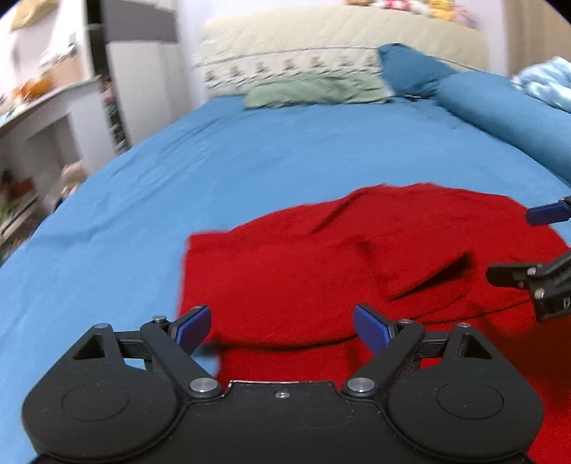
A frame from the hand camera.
<question>How much more depth does pixel <141, 258> have than pixel <95, 331>?
A: 75 millimeters
B: 201 millimeters
C: 123 millimeters
D: 46 millimeters</question>
<answer>B</answer>
